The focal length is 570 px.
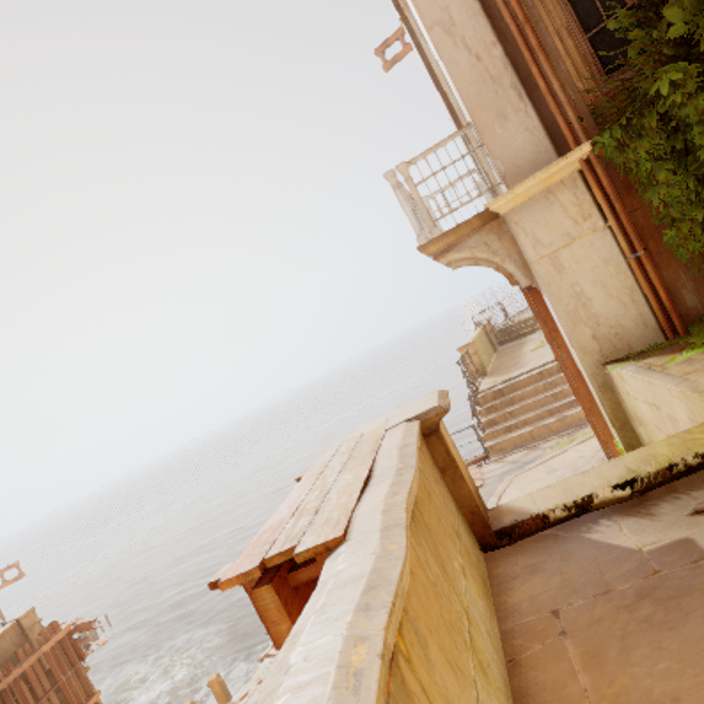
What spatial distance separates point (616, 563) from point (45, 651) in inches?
568

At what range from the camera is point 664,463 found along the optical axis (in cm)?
406

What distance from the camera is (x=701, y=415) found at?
4.96 meters

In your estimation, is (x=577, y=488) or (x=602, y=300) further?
(x=602, y=300)

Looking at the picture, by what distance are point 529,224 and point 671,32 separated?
226 centimetres

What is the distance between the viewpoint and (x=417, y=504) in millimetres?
2738

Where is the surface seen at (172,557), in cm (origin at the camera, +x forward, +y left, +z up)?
(5934, 1983, -2275)

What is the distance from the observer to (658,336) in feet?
23.4

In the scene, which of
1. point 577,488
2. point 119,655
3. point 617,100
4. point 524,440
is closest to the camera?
point 577,488

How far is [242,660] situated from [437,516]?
2773 cm

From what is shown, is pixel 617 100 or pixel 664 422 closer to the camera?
pixel 664 422

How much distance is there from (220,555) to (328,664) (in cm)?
5311

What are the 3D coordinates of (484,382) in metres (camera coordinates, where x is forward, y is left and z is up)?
(17.62, -3.91, -1.00)

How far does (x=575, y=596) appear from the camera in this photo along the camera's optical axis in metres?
3.20

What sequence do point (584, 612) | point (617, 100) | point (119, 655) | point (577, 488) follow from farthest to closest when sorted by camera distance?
point (119, 655), point (617, 100), point (577, 488), point (584, 612)

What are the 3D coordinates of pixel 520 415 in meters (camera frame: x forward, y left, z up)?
(14.78, -4.17, -1.69)

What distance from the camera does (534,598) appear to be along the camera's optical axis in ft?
11.0

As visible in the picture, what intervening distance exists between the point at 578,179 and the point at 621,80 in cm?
109

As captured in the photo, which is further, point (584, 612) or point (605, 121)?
point (605, 121)

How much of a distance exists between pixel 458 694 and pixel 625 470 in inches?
114

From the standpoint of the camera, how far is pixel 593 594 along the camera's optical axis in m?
3.14

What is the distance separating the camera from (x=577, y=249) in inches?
288

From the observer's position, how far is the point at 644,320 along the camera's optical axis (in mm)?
7151
